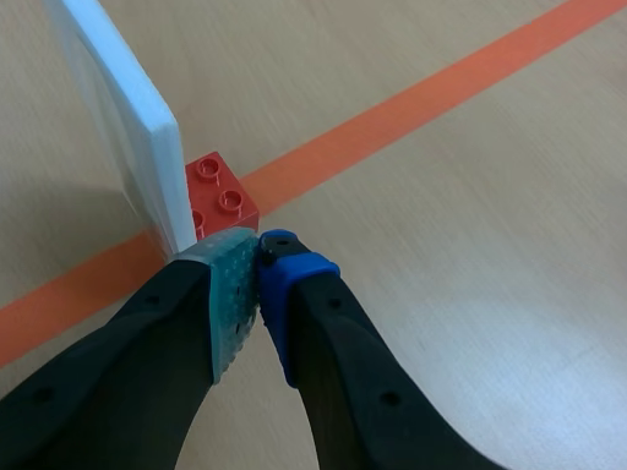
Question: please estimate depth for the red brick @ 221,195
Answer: 6.9 inches

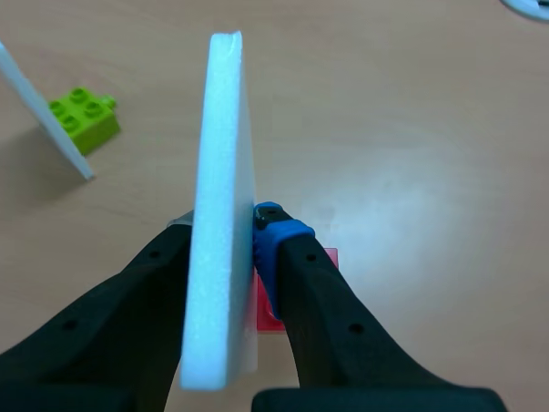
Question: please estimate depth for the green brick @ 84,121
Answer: 8.7 inches

